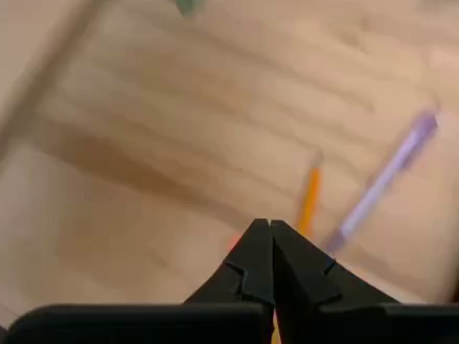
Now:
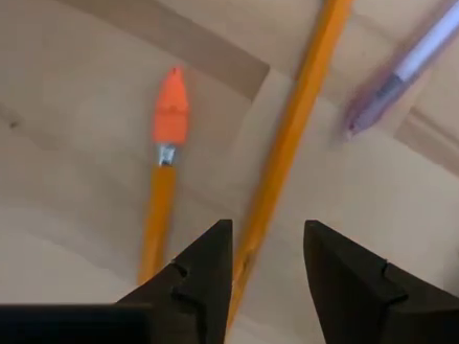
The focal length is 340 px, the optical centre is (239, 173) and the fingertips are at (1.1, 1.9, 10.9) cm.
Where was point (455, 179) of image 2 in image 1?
[384, 282]
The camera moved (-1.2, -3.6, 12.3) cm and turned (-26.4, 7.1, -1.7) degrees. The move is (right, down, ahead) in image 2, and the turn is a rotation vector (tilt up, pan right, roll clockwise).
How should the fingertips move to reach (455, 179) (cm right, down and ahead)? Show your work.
Match in image 1: (384, 282)
Lens distortion: small
With the camera's turn undone = (384, 282) rotated by (26.4, -7.1, 1.7) degrees = (331, 123)
Disparity in x = 331 - 455 = -124 px
Pixels from centre = 331 - 239 = 92 px
Depth = (focal length · move right - pixels from centre · move ahead) / disparity = (340 · (-1.2) - 92 · 12.3) / (-124) = (-408 - 1131.6) / (-124) = -1539.6 / (-124) = 12.4 cm
Right of the camera = (x - centre x) · depth / focal length = (455 - 239) · 12.4 / 340 = 7.9 cm
Down from the camera = (y - centre y) · depth / focal length = (179 - 173) · 12.4 / 340 = 0.2 cm
From the fingertips = (right, down, depth) - fingertips = (7.9, 0.2, 12.4) - (1.1, 1.9, 10.9) = (6.8, -1.7, 1.5) cm
Would the fingertips close on that exact spot? no
